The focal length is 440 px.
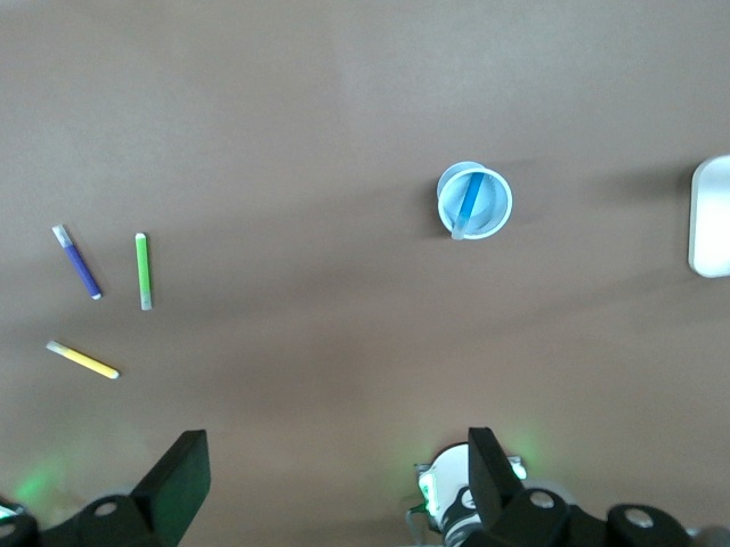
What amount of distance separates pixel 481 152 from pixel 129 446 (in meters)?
0.848

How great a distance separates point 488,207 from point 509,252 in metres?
0.087

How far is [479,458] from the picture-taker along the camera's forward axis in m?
0.133

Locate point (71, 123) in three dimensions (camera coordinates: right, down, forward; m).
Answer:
(-0.450, -0.230, 0.663)

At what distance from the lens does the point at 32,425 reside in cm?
87.1

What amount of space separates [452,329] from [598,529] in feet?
2.027

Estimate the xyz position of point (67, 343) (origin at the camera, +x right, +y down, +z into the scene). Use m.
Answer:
(-0.547, 0.125, 0.797)

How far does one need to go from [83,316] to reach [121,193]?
0.246m

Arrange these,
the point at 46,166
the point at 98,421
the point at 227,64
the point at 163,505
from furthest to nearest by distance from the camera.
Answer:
the point at 98,421, the point at 46,166, the point at 227,64, the point at 163,505

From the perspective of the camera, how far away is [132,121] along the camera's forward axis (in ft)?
2.140

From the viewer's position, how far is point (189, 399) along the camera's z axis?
0.810 m

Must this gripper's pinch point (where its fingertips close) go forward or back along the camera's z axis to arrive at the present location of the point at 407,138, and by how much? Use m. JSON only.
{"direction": "forward", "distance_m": 0.458}

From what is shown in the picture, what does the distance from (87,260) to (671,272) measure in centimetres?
92.5

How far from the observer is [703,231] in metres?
0.606

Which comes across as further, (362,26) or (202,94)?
(202,94)

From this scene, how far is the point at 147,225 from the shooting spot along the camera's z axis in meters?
0.704

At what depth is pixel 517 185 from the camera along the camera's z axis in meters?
0.627

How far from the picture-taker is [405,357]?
0.736m

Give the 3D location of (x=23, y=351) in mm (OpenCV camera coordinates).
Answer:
(-641, 142, 813)

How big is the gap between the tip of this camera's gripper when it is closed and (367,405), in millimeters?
634

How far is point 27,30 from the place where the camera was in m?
0.626

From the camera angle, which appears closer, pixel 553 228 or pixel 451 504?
pixel 553 228

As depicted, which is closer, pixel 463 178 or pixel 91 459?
pixel 463 178

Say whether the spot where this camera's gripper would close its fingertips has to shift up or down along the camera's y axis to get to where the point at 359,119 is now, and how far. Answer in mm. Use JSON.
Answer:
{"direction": "up", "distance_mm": 280}

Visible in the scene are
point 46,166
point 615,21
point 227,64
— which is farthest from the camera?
point 46,166

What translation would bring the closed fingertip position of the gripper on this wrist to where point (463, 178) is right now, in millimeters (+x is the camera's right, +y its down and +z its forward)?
(146, -196, 456)

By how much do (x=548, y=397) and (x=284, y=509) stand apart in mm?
558
